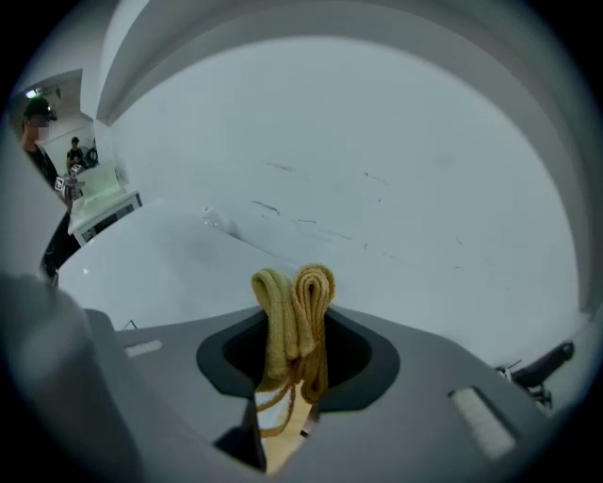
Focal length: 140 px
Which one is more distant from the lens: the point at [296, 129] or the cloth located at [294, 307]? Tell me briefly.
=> Looks like the point at [296, 129].
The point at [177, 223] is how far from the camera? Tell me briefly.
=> It's 8.3 in away.
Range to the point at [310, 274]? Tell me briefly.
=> 3.7 in.
